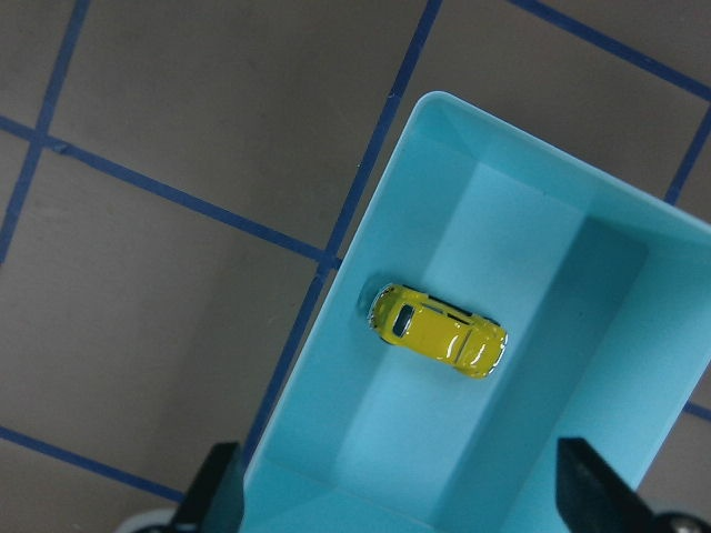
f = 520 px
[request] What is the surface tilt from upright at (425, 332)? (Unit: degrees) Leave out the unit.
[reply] 88
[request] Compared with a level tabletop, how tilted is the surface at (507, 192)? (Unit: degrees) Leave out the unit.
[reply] 1
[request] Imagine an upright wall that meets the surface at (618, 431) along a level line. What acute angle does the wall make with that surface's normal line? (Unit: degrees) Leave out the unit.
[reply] 86
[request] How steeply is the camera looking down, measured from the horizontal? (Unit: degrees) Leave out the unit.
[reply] 81
